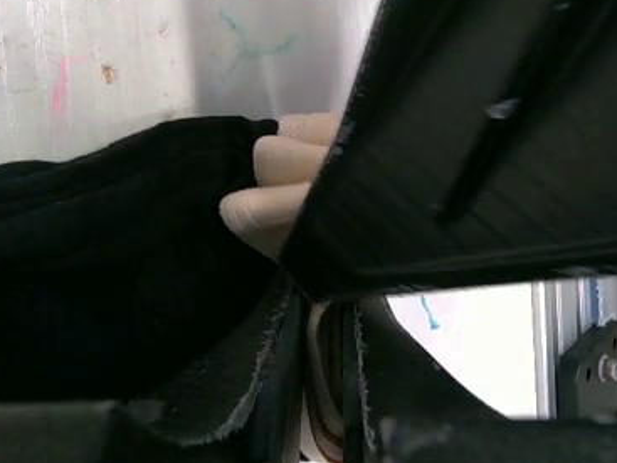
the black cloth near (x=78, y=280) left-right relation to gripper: Left.
